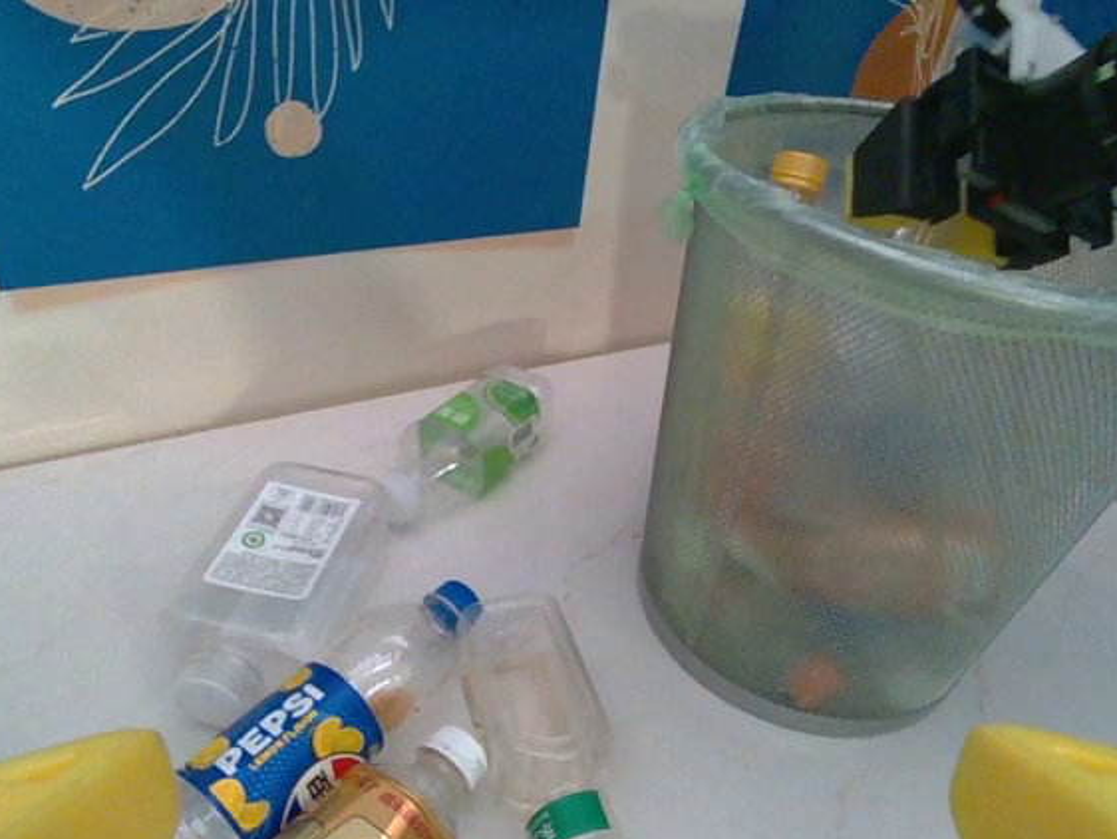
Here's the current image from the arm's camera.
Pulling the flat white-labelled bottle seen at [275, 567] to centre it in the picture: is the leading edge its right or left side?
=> right
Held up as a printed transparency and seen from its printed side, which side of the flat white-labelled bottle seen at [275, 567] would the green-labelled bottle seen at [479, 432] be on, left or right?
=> right
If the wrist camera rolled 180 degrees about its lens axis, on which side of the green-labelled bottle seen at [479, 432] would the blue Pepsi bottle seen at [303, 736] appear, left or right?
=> right
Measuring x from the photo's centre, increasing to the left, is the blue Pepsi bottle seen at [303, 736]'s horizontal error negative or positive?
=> positive
